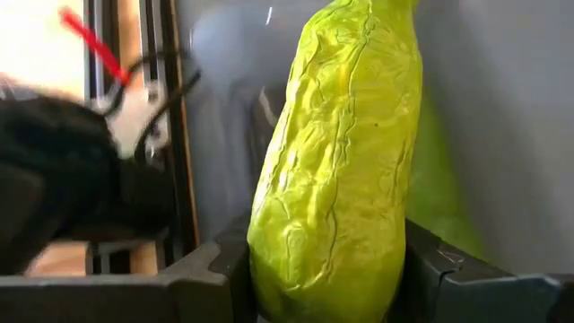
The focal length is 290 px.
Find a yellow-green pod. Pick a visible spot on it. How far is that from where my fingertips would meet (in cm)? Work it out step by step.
Where the fingertips would meet: pixel (316, 215), depth ≈ 11.0 cm
Yellow-green pod: pixel (326, 237), depth ≈ 6.4 cm
Ahead = object depth - fingertip depth = 6.4 - 11.0 = -4.6 cm
Right of the fingertips ≈ -0.2 cm
Down from the fingertips ≈ -0.3 cm
Total distance = √(ahead² + right² + down²) = √((-4.6)² + (-0.2)² + (-0.3)²) = 4.6 cm
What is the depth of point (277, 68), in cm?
23.0
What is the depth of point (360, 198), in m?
0.066
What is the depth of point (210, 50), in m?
0.246
